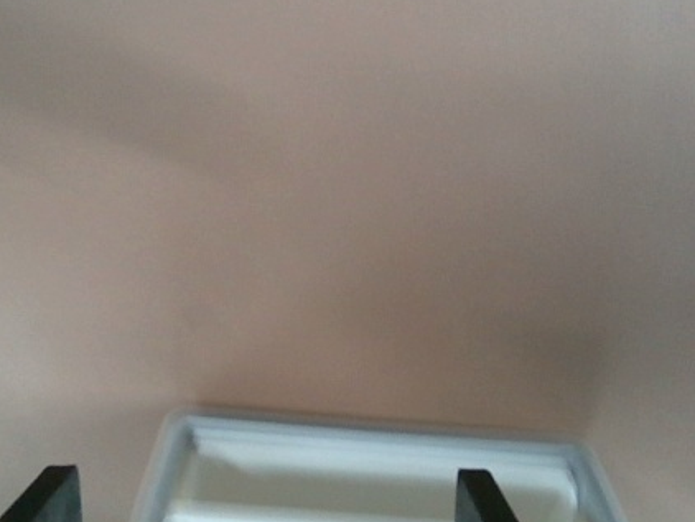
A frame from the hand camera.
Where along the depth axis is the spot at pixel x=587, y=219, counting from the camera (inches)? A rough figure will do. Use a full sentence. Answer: The depth of the spot at pixel x=587, y=219 is 14 inches.
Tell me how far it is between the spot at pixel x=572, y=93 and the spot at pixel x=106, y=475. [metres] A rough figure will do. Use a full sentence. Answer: The vector from the spot at pixel x=572, y=93 to the spot at pixel x=106, y=475 has a length of 0.41 metres.
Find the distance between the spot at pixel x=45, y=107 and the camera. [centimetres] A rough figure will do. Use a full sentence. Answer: From the lens, the spot at pixel x=45, y=107 is about 33 centimetres away.
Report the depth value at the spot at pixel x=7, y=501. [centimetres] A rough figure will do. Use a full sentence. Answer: In this image, the depth of the spot at pixel x=7, y=501 is roughly 50 centimetres.
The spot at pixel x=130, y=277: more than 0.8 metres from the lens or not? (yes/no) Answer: No
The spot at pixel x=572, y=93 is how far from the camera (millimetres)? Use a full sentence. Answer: The spot at pixel x=572, y=93 sits 324 millimetres from the camera.
